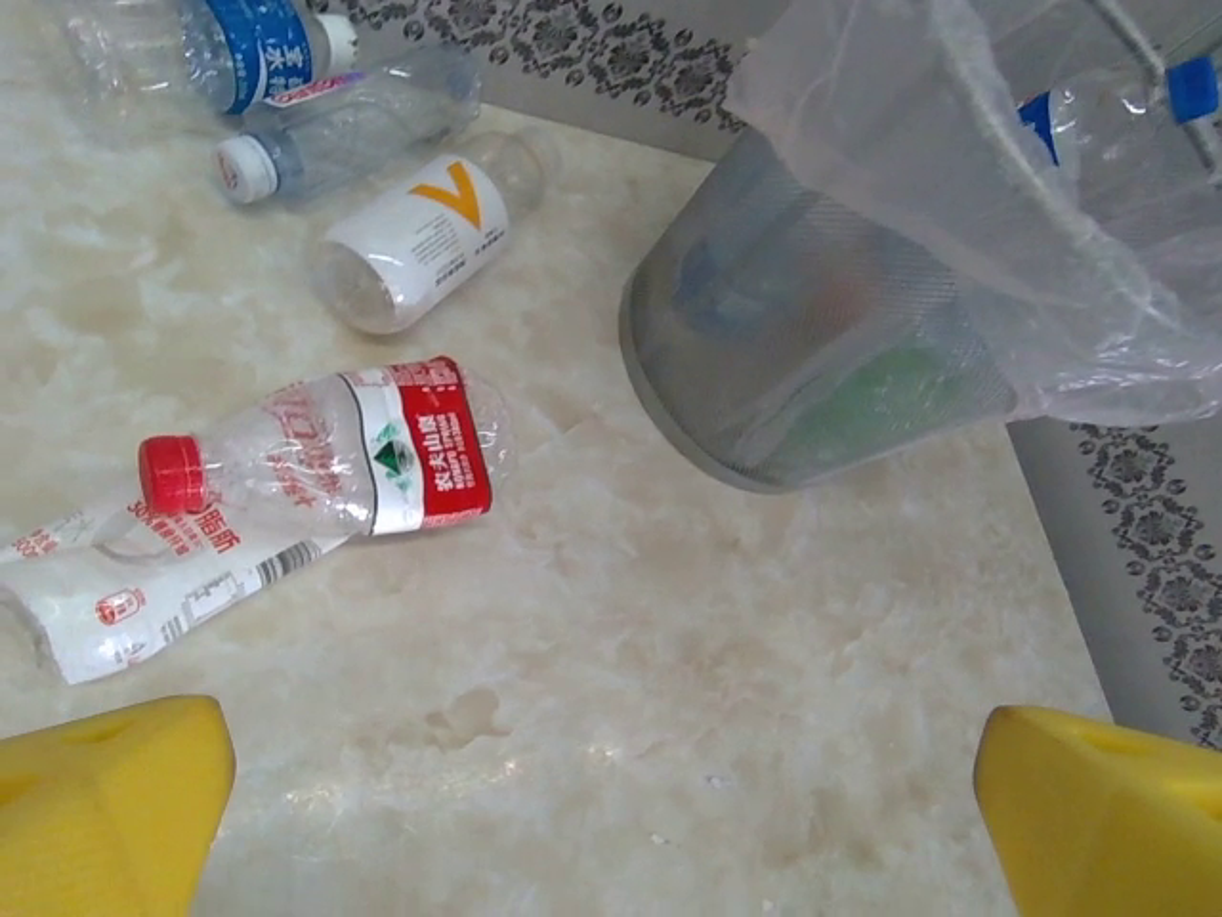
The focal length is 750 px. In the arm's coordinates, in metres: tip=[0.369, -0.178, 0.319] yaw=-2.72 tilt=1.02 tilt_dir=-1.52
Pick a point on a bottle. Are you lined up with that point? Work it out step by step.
Bottle: at (388, 262)
Spot straight below the gripper: (255, 805)
Error right in the image ≈ 0.006 m
Error up in the image ≈ 0.255 m
Image right, in the arm's axes = (cos(yaw), sin(yaw)) = (cos(-2.72), sin(-2.72)) = (-0.912, -0.409)
Image up, in the arm's axes = (-sin(yaw), cos(yaw)) = (0.409, -0.912)
Move = error right · image right + error up · image up = 0.006 · (-0.912, -0.409) + 0.255 · (0.409, -0.912) = (0.099, -0.235) m
Goal = tip + move = (0.369, -0.178) + (0.099, -0.235) = (0.468, -0.413) m
Length of the move = √(0.099² + (-0.235)²) = 0.255 m
Lined up (within 0.02 m)? 0.255 ≥ 0.02, so no
